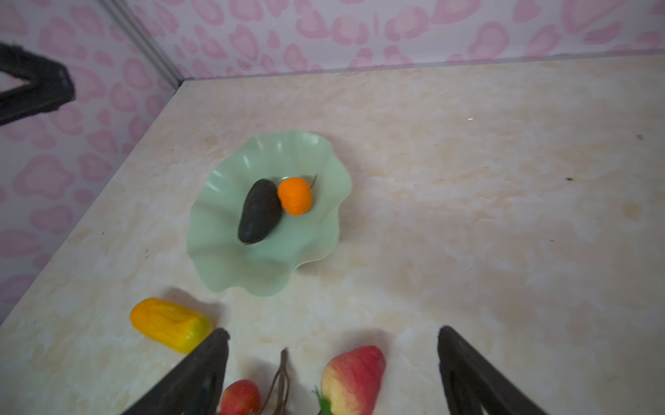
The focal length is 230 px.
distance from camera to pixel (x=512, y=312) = 23.4 cm
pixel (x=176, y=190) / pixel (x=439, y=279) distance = 47.1 cm
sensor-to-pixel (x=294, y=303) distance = 29.4 cm
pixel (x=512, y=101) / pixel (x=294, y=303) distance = 41.1 cm
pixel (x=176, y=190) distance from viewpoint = 44.8 cm
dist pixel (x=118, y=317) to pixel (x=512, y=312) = 52.2 cm
